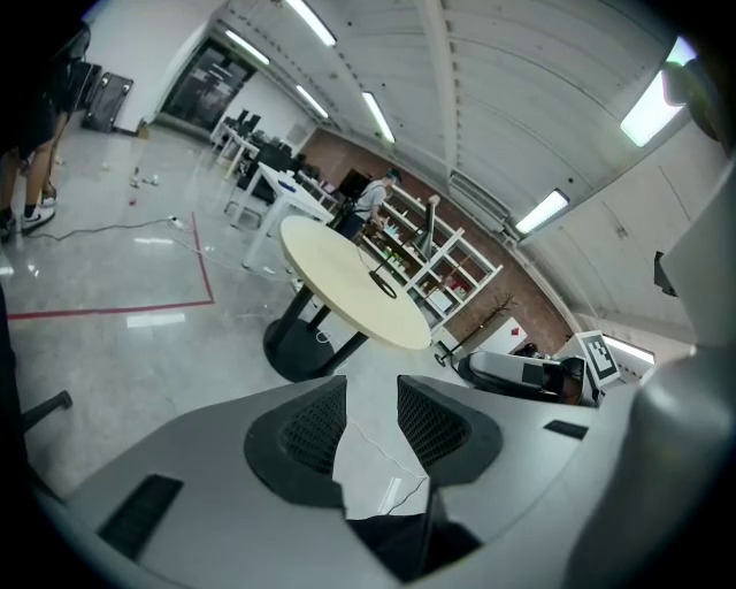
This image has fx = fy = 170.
From where the picture was taken, point (353, 180) is about 390 cm away.
The real-world distance between point (385, 374) and point (353, 180) is approximately 437 cm.
From the viewpoint of this photo, point (385, 374) is 158 cm away.
